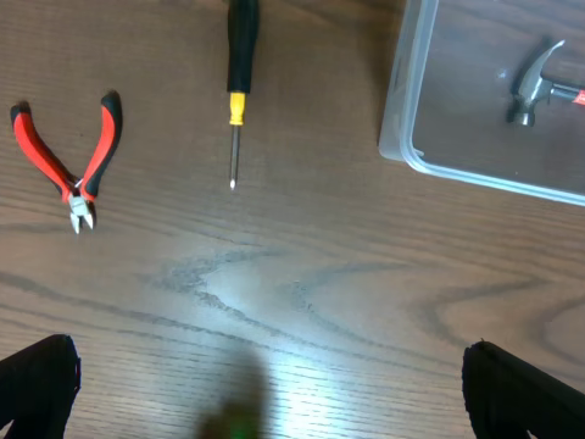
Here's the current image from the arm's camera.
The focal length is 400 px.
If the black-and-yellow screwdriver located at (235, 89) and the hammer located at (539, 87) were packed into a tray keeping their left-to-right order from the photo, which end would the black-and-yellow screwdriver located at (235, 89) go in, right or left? Left
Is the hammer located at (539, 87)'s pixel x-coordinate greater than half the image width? Yes
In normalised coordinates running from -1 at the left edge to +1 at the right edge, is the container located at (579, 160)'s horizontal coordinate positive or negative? Positive
